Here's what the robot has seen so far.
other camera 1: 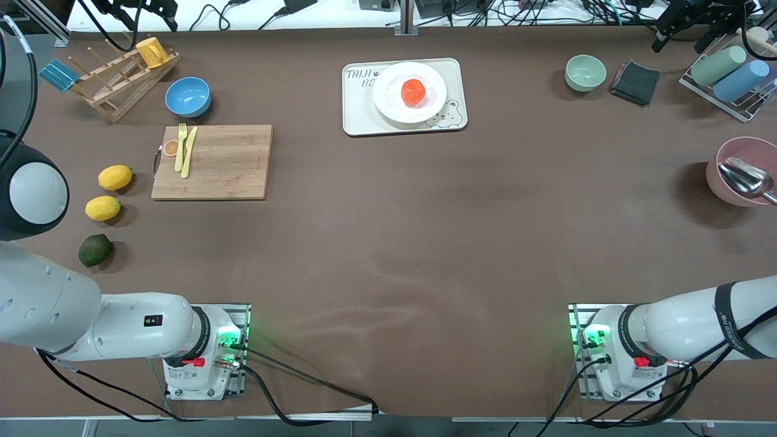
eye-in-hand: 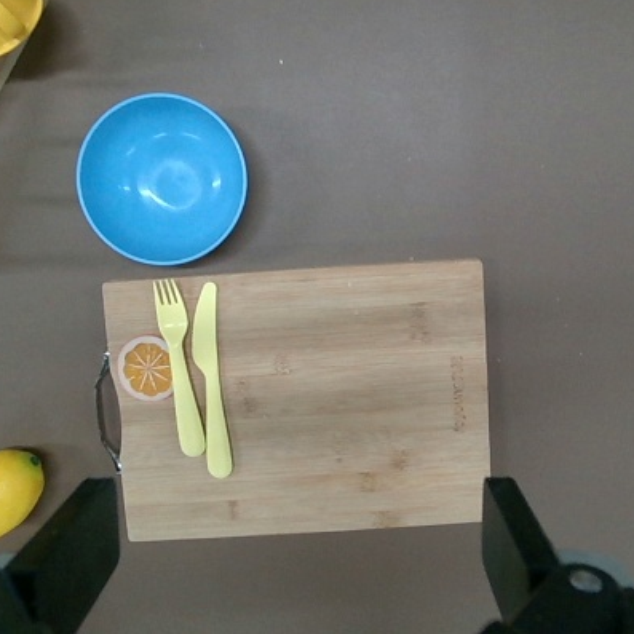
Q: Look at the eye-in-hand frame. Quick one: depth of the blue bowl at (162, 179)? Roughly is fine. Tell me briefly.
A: Roughly 525 millimeters from the viewpoint.
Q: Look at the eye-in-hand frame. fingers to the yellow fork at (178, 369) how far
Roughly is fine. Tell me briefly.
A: The fingertips are 394 millimeters from the yellow fork at (178, 369).
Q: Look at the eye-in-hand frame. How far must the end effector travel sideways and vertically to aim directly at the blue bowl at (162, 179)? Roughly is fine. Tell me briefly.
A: Correction is 142 millimeters left and 97 millimeters up.
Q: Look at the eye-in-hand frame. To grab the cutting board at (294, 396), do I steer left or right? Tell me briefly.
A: Hmm, left.
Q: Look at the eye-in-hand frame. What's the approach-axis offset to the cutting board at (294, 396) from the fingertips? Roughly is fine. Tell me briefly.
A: Approximately 371 millimeters.
